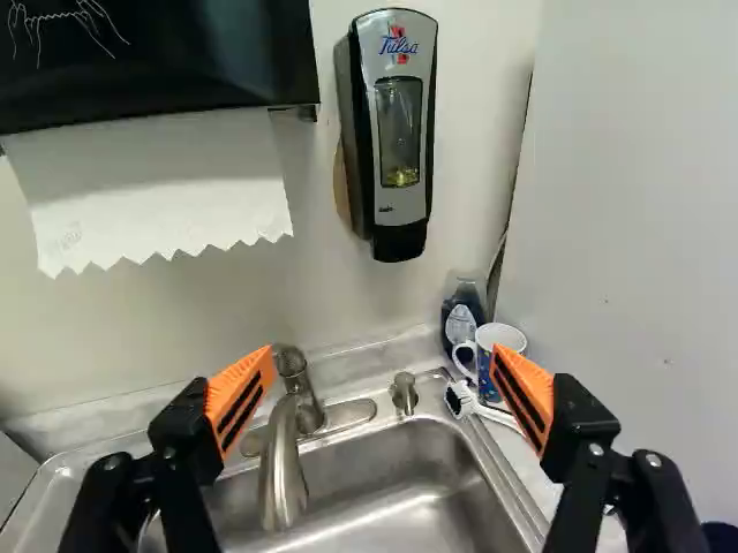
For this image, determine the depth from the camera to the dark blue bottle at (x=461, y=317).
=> 0.543 m
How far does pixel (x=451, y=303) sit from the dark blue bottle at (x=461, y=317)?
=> 0.034 m
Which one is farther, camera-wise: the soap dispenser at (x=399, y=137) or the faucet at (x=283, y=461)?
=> the soap dispenser
